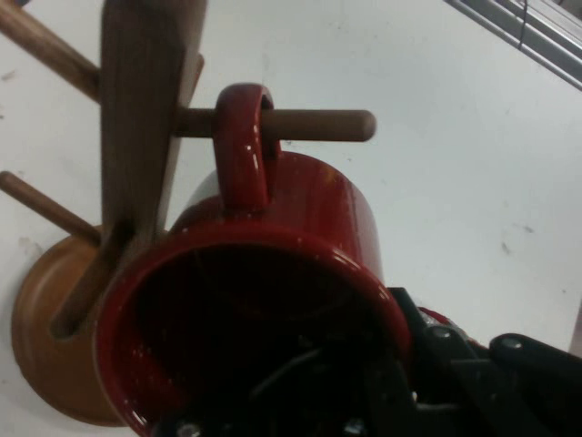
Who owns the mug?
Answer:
Can't tell from the photo
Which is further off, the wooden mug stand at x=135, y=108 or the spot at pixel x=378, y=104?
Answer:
the spot at pixel x=378, y=104
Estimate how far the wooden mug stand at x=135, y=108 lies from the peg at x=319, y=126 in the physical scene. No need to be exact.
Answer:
around 54 mm
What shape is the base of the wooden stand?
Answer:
Round, like a disc
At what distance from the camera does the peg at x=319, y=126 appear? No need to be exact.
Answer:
around 159 mm
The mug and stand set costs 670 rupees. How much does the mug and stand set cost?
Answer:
670 rupees
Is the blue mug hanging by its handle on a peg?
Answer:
The mug with its handle on a peg is red, not blue.
